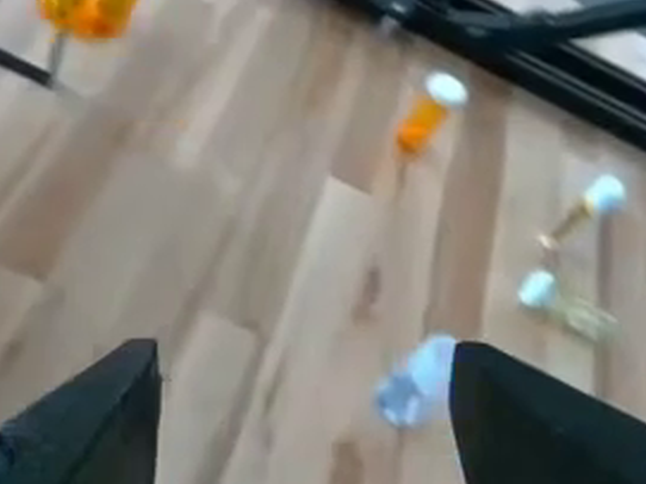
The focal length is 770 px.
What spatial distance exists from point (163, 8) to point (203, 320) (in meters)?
0.266

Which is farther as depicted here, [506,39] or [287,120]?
[506,39]

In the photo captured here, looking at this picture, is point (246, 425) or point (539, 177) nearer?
point (246, 425)

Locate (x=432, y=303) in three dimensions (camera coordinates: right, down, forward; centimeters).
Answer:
(7.1, 4.1, 52.3)

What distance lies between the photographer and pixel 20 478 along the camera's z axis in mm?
64

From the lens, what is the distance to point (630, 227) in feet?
2.150

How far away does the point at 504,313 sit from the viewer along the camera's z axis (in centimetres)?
54.5

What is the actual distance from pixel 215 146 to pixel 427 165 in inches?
6.67

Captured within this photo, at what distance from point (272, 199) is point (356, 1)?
237 millimetres

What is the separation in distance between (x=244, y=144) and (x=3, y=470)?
1.575 ft

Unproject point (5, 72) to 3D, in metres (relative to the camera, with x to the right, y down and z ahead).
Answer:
(-0.207, -0.111, 0.486)

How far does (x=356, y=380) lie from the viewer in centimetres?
46.6

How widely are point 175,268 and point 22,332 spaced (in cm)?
9.9

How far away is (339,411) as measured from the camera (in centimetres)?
45.0

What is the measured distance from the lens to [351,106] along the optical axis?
60.3 centimetres

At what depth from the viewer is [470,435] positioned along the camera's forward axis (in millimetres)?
101

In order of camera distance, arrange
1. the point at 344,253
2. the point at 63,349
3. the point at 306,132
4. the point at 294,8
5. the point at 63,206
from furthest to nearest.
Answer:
1. the point at 294,8
2. the point at 306,132
3. the point at 344,253
4. the point at 63,206
5. the point at 63,349

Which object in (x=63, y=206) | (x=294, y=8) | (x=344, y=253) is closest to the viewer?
(x=63, y=206)

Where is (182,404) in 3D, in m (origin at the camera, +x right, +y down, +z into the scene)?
(-0.077, 0.087, 0.412)

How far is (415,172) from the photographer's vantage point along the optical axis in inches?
23.22

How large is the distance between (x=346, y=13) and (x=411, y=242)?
0.232 metres

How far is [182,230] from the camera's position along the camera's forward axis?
475 mm

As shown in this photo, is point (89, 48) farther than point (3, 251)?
Yes
